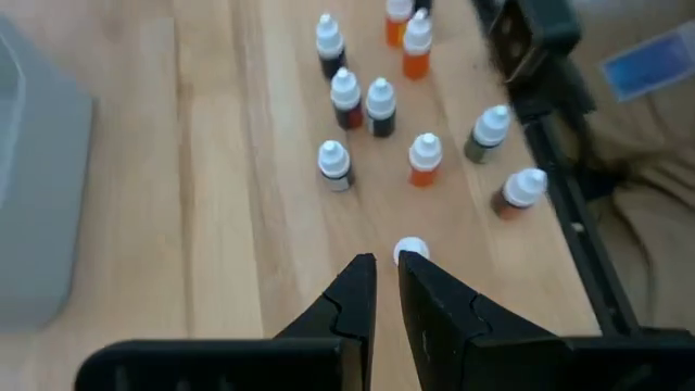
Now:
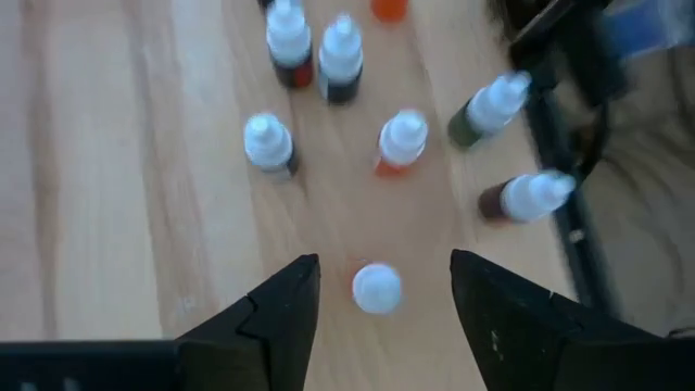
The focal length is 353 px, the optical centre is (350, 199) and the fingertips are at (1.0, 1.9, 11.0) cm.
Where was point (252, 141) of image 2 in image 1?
[323, 157]
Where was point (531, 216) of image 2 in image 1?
[524, 200]
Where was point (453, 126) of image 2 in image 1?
[466, 147]
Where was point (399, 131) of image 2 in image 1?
[421, 145]
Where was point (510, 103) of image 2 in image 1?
[500, 122]
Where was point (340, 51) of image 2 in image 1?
[379, 97]
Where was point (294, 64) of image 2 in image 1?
[349, 109]
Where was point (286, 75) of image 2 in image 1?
[343, 119]
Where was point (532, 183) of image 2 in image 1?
[519, 175]
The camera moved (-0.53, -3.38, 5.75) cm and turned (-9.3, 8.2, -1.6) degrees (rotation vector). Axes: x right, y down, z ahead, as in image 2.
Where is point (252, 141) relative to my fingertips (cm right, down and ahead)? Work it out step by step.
Match in image 1: (323, 157)
Lens distortion: small
Corrected for the turn = (323, 157) rotated by (9.3, -8.2, 1.6) degrees = (271, 94)
Parallax in y = 94 - 141 = -47 px
Pixels from centre = 94 - 199 = -105 px
Depth = (focal length × move down - pixels from centre × move ahead) / parallax = (353 × (-3.38) - (-105) × 5.75) / (-47) = (-1193.14 - (-603.75)) / (-47) = -589.39 / (-47) = 12.5 cm
Right of the camera = (x - centre x) × depth / focal length = (252 - 350) × 12.5 / 353 = -3.5 cm
Down from the camera = (y - centre y) × depth / focal length = (141 - 199) × 12.5 / 353 = -2.1 cm
Offset = (right, down, depth) - fingertips = (-3.5, -2.1, 12.5) - (1.0, 1.9, 11.0) = (-4.5, -4.0, 1.5) cm
Would the fingertips close on that exact spot? no
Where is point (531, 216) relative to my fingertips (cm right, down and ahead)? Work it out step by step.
Match in image 1: (524, 200)
Lens distortion: small
Corrected for the turn = (524, 200) rotated by (9.3, -8.2, 1.6) degrees = (467, 148)
Parallax in y = 148 - 216 = -68 px
Pixels from centre = 148 - 199 = -51 px
Depth = (focal length × move down - pixels from centre × move ahead) / parallax = (353 × (-3.38) - (-51) × 5.75) / (-68) = (-1193.14 - (-293.25)) / (-68) = -899.89 / (-68) = 13.2 cm
Right of the camera = (x - centre x) × depth / focal length = (531 - 350) × 13.2 / 353 = 6.8 cm
Down from the camera = (y - centre y) × depth / focal length = (216 - 199) × 13.2 / 353 = 0.6 cm
Offset = (right, down, depth) - fingertips = (6.8, 0.6, 13.2) - (1.0, 1.9, 11.0) = (5.8, -1.3, 2.2) cm
Would the fingertips close on that exact spot? no
